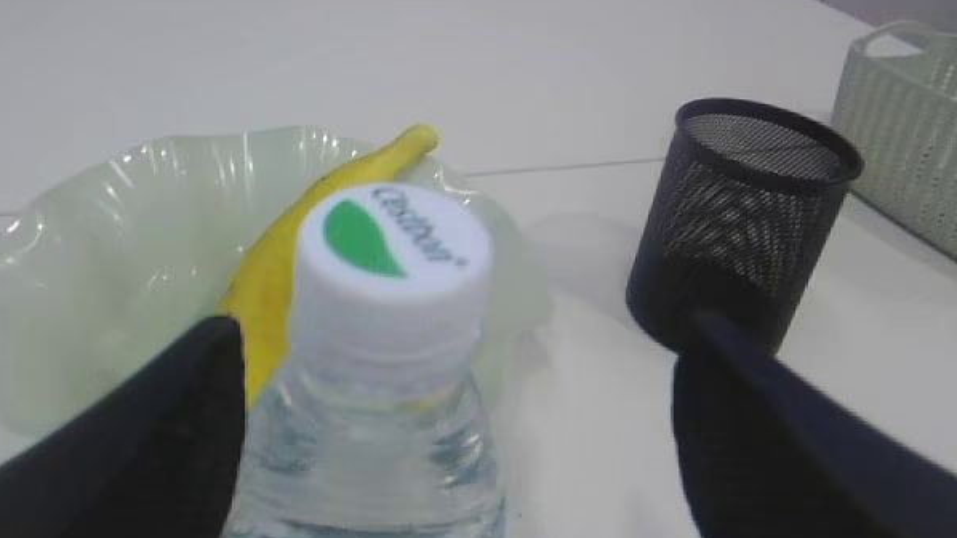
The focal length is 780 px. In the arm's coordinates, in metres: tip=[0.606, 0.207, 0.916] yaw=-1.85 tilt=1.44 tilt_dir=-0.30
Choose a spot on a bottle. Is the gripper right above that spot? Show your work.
Bottle: at (368, 473)
Going straight down, the gripper lands at: (460, 369)
Offset right in the picture ~ -0.012 m
Offset up in the picture ~ -0.002 m
Picture right, in the arm's axes = (cos(yaw), sin(yaw)) = (cos(-1.85), sin(-1.85)) = (-0.276, -0.961)
Picture up, in the arm's axes = (-sin(yaw), cos(yaw)) = (0.961, -0.276)
Move = offset right * picture right + offset up * picture up = -0.012 * (-0.276, -0.961) + (-0.002) * (0.961, -0.276) = (0.001, 0.012) m
New position = tip + move = (0.606, 0.207) + (0.001, 0.012) = (0.607, 0.219) m
Length of the move = sqrt(0.001**2 + 0.012**2) = 0.012 m
Lined up (within 0.02 m)? 0.012 < 0.02, so yes
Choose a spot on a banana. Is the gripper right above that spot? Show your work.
Banana: at (258, 300)
Going straight down, the gripper lands at: (460, 369)
Offset right in the picture ~ -0.056 m
Offset up in the picture ~ 0.146 m
Picture right, in the arm's axes = (cos(yaw), sin(yaw)) = (cos(-1.85), sin(-1.85)) = (-0.276, -0.961)
Picture up, in the arm's axes = (-sin(yaw), cos(yaw)) = (0.961, -0.276)
Move = offset right * picture right + offset up * picture up = -0.056 * (-0.276, -0.961) + 0.146 * (0.961, -0.276) = (0.156, 0.014) m
New position = tip + move = (0.606, 0.207) + (0.156, 0.014) = (0.762, 0.221) m
Length of the move = sqrt(0.156**2 + 0.014**2) = 0.157 m
Lined up (within 0.02 m)? 0.157 >= 0.02, so no
